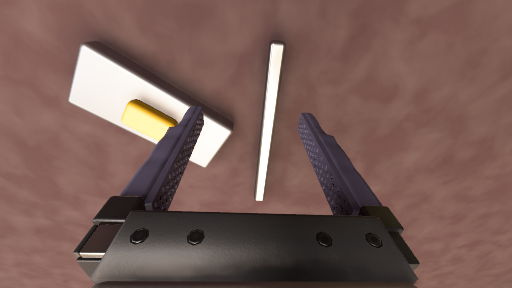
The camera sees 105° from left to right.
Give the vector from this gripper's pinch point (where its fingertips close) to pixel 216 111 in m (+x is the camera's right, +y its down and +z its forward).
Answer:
(-0.044, -0.017, 0.069)

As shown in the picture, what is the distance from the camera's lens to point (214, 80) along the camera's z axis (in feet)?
0.709

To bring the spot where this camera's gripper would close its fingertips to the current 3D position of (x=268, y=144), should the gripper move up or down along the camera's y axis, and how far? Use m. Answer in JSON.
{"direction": "down", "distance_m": 0.022}

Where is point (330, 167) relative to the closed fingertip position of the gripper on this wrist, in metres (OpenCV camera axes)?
(0.043, 0.034, -0.062)

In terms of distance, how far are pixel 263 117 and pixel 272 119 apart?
0.42 inches

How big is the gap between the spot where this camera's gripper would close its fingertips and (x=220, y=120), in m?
0.068

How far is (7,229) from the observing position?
34.2 centimetres

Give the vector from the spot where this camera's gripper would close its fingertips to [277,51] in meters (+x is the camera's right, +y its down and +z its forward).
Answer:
(0.024, -0.067, 0.021)

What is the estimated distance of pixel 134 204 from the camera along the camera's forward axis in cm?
7.1

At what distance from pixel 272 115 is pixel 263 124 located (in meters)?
0.015

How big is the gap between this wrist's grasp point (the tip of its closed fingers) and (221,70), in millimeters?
80

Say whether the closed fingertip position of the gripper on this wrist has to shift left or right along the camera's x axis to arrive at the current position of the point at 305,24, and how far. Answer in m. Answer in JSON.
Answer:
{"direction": "right", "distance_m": 0.051}

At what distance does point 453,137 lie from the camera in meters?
0.267

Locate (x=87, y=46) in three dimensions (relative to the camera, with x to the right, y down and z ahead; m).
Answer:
(-0.150, -0.087, 0.175)

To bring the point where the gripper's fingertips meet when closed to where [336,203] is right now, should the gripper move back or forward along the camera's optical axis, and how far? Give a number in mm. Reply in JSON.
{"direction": "back", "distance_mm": 72}

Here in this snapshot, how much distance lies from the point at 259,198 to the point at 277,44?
209mm

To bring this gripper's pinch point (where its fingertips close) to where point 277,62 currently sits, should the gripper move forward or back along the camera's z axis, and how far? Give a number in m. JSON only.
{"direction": "forward", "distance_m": 0.026}

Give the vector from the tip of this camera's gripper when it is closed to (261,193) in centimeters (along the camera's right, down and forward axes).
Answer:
(1.2, 9.5, 12.4)

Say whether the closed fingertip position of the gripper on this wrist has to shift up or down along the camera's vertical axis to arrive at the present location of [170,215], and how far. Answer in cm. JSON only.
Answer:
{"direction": "down", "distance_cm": 4.4}

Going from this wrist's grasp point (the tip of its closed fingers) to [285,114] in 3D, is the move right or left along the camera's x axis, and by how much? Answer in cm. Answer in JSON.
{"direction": "right", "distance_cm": 4.0}
